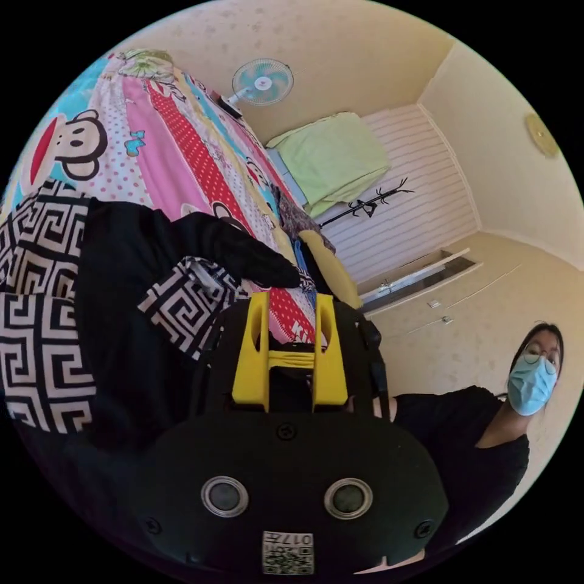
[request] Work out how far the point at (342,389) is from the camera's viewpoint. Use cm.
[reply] 6cm
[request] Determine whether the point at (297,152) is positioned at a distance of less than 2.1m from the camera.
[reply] Yes
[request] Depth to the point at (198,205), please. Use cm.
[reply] 26cm
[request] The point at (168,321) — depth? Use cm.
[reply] 15cm
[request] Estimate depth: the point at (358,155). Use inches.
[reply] 55in
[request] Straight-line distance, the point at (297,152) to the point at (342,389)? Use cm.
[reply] 207cm
